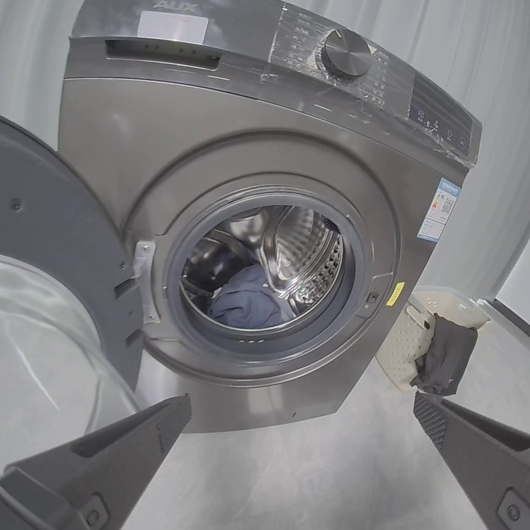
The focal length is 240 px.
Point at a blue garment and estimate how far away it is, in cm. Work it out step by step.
Position in the image: (243, 303)
Edge pixels: (229, 280), (254, 328)
Span in the image = sqrt((254 - 229)^2 + (328 - 280)^2) = 54 px
Physical span ≈ 12.0 cm
Distance from the camera = focal length * physical span / span in the image = 240 * 12.0 / 54 = 53.3 cm
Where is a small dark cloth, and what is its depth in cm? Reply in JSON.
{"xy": [441, 367], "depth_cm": 68.4}
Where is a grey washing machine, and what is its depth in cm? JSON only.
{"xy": [271, 162], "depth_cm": 26.9}
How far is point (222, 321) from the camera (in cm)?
51.1
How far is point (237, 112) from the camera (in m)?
0.217
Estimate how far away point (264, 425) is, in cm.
58.8
